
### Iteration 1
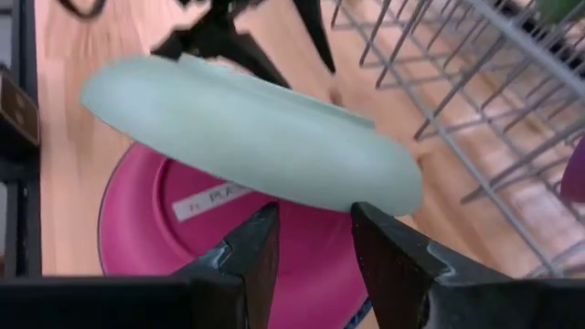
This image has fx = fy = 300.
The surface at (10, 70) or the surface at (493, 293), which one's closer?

The surface at (493, 293).

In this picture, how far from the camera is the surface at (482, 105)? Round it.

15 in.

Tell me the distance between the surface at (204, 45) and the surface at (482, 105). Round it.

14 in.

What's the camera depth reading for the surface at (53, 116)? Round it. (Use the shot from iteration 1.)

10 in.


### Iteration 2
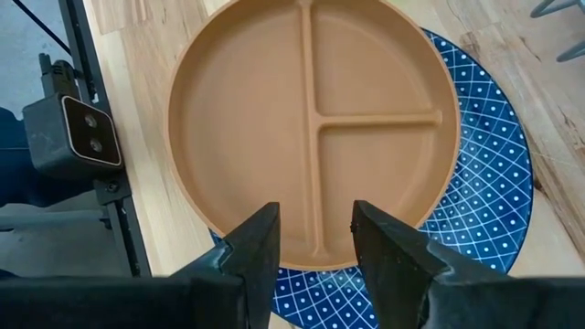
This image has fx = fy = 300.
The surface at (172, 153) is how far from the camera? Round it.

7 in.

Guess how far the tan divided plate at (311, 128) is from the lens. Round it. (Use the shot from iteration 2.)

7 in.

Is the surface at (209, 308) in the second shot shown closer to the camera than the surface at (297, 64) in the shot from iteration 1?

Yes.

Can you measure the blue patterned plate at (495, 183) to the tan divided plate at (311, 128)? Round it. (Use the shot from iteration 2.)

5 in.

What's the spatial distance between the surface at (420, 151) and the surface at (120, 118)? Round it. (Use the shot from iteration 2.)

9 in.

